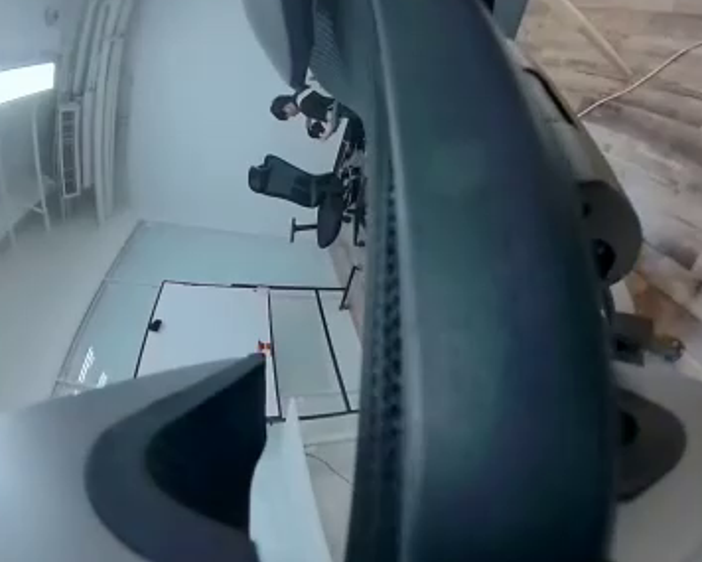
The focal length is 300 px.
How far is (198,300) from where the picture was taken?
2286 millimetres

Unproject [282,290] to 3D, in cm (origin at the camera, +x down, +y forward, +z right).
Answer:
(10.3, 289.8, -64.9)

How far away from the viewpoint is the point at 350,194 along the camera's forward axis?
2.38 meters

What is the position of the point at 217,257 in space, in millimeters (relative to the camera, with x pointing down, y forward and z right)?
(-212, 3129, -1424)

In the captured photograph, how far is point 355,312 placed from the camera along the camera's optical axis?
9.167 feet

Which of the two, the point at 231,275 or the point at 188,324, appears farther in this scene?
the point at 231,275

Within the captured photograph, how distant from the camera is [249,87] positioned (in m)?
2.59

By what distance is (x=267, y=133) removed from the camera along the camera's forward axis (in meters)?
2.92

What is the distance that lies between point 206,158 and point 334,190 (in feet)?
5.55

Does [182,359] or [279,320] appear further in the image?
[279,320]

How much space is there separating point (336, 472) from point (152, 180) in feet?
10.86

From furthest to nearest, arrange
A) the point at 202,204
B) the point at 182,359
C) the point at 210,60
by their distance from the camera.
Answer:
the point at 202,204
the point at 210,60
the point at 182,359

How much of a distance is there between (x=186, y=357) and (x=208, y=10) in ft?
9.96

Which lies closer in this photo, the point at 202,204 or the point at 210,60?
the point at 210,60

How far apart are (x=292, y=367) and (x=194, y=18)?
3.30 m

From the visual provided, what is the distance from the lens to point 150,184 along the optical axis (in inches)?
118.53

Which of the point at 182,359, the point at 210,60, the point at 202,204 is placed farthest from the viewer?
the point at 202,204

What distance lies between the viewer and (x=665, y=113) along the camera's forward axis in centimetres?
52.8

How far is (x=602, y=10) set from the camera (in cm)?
60.7

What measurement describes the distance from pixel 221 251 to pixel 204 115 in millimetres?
1465

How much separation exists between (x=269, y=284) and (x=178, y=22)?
2789 mm

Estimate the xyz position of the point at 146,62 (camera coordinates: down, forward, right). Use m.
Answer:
(-2.015, 2.209, -2.153)

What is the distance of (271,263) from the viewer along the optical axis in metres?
3.32
